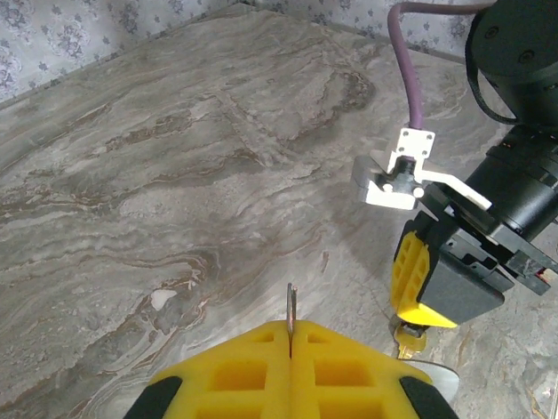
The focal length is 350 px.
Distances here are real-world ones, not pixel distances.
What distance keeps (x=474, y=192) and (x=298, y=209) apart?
0.621 ft

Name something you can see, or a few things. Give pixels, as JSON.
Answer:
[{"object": "keyring", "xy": [290, 306]}]

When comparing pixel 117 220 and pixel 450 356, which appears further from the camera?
pixel 117 220

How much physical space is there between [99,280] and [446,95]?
0.510 meters

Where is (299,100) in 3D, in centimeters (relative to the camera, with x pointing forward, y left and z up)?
(50.4, -3.0, 15.8)

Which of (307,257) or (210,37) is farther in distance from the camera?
(210,37)

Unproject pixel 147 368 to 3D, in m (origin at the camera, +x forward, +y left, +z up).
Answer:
(0.263, 0.099, -0.121)

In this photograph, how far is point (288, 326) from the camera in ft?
0.280

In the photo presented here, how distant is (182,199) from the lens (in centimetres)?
37.8

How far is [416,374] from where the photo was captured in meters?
0.064

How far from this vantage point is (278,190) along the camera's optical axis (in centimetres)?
38.5

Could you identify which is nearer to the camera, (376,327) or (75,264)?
(376,327)

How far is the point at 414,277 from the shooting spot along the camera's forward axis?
0.241 m

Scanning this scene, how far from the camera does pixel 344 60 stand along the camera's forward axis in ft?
1.919

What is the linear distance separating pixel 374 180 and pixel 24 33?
57.7cm

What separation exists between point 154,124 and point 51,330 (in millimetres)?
284

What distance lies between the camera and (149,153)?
1.409 ft

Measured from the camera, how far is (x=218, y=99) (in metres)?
0.508
